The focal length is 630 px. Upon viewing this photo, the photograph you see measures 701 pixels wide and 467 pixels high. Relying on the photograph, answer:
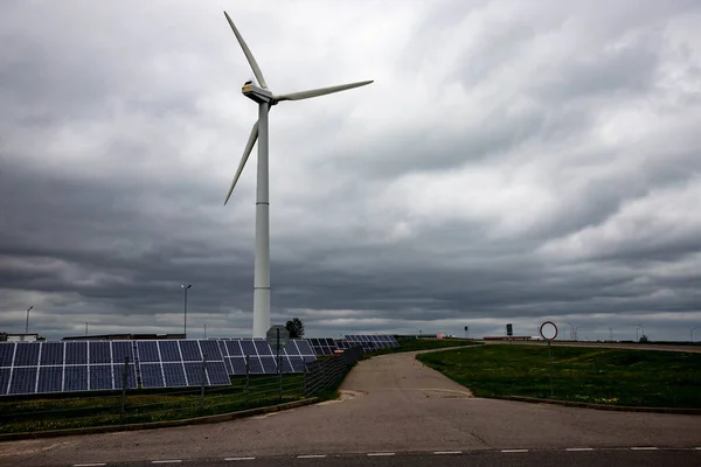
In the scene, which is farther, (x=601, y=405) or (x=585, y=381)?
(x=585, y=381)

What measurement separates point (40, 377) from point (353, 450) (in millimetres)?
15973

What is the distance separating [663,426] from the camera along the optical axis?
1691 centimetres

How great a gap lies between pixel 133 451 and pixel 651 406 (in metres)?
16.5

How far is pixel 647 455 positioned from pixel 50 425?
51.6 ft

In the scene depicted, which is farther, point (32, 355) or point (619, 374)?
point (619, 374)

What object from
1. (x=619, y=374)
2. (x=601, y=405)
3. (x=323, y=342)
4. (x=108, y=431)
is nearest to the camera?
(x=108, y=431)

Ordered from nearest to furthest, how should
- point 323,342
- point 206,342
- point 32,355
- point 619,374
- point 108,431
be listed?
point 108,431
point 32,355
point 206,342
point 619,374
point 323,342

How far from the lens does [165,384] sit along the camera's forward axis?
25.7 metres

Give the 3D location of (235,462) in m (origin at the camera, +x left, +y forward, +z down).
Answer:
(2.28, 12.39, 4.55)

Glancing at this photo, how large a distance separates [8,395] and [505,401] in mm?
18618

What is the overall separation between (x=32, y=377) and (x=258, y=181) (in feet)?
81.6

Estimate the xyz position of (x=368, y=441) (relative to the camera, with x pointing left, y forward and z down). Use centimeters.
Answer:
(-42, 1465, 488)

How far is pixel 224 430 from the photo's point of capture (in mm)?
17250

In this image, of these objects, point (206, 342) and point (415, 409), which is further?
point (206, 342)

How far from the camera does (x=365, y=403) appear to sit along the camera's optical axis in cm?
2423

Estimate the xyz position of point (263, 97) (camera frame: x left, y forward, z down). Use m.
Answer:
(6.68, 48.00, -10.44)

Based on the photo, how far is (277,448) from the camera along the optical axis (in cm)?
1389

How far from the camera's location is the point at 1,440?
16219 mm

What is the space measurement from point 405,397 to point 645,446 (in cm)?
1367

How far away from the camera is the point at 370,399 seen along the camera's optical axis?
2575cm

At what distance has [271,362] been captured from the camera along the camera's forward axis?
36.8m

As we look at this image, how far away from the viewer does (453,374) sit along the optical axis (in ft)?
139
